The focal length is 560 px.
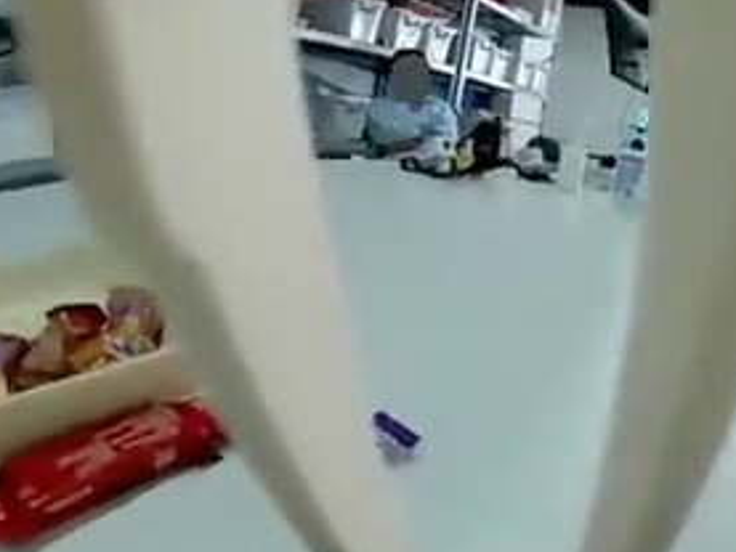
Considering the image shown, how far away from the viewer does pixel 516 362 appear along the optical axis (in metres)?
0.306

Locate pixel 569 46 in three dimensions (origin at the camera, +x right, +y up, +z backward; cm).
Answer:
(164.1, 208.3, -442.9)

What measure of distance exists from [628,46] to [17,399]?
6.991 ft

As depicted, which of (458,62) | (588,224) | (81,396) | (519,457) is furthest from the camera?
(458,62)

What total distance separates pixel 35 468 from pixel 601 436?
233 millimetres

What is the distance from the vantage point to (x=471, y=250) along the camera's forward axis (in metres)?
0.566

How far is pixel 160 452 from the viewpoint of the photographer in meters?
0.178

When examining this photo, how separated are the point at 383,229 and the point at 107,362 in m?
0.431

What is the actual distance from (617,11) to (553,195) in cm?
114.3

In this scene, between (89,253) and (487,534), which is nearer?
(487,534)

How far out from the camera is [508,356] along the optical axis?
311mm

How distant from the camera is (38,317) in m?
0.291

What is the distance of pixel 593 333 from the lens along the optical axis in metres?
0.368

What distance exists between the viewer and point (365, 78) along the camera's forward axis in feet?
10.760

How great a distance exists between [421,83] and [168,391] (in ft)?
7.947

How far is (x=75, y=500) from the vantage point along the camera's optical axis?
0.494 feet

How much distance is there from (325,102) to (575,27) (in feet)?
9.192

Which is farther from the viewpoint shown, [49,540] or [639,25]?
[639,25]

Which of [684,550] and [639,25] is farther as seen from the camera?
[639,25]

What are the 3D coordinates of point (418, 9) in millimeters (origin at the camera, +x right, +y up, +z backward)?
(245, 1770, -3411)

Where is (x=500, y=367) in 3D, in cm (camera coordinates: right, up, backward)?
(7.2, -5.0, -29.8)

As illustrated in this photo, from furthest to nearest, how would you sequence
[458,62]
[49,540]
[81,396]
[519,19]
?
[519,19]
[458,62]
[81,396]
[49,540]

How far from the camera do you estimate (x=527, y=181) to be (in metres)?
1.342
